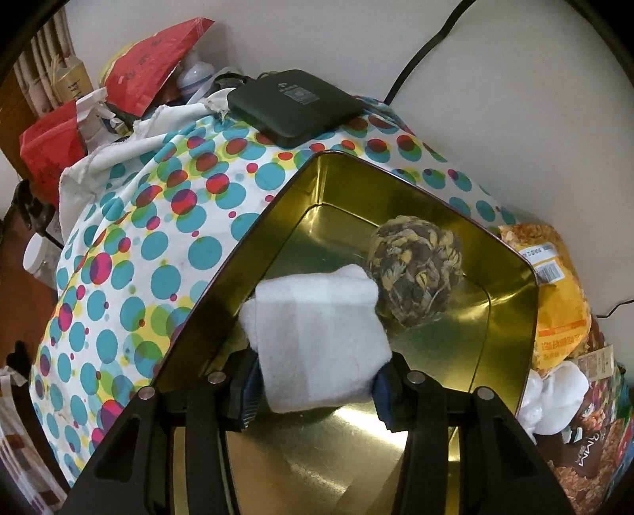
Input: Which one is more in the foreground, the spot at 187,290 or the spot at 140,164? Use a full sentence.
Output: Of the spot at 187,290 and the spot at 140,164, the one in front from the camera's view is the spot at 187,290.
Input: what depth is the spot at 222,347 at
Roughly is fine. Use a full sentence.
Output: The spot at 222,347 has a depth from the camera of 13 cm.
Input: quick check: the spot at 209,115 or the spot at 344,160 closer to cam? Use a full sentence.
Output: Of the spot at 209,115 and the spot at 344,160, nearest the camera position is the spot at 344,160.
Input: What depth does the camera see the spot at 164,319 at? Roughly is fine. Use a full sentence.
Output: By my estimate, the spot at 164,319 is 13 cm from the camera.
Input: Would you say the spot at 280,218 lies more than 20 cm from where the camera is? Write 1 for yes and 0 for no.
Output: 0
